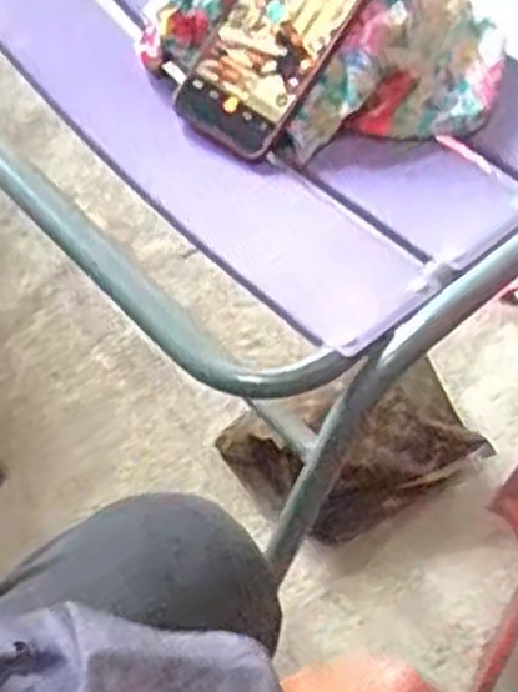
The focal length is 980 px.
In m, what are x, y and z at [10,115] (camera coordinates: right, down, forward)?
(-0.316, -0.286, 1.277)

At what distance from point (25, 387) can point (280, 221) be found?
0.495 metres

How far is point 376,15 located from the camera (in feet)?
2.214

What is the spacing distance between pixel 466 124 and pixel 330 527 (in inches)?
17.15

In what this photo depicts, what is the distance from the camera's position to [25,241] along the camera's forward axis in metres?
1.148

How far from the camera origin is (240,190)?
0.668 metres

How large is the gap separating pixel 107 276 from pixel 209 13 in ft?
0.628

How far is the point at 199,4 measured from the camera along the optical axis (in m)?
0.692

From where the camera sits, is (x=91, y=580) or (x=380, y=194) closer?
(x=91, y=580)

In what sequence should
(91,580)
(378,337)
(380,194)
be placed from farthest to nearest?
(380,194)
(378,337)
(91,580)

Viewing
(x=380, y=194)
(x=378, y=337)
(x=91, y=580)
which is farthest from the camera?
(x=380, y=194)

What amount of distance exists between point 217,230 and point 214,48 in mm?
126

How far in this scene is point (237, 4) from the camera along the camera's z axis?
687 mm

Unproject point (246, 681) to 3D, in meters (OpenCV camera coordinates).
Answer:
(-0.004, 0.130, 0.368)

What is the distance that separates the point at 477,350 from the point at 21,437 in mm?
510

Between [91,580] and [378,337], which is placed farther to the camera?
[378,337]

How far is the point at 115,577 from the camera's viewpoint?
0.481 meters

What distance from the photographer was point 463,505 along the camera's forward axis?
3.379ft

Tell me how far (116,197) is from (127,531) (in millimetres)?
793

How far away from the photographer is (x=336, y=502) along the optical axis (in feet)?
3.212

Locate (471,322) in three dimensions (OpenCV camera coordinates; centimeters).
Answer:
(23.8, -2.1, 115.9)

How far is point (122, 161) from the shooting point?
68.4 cm
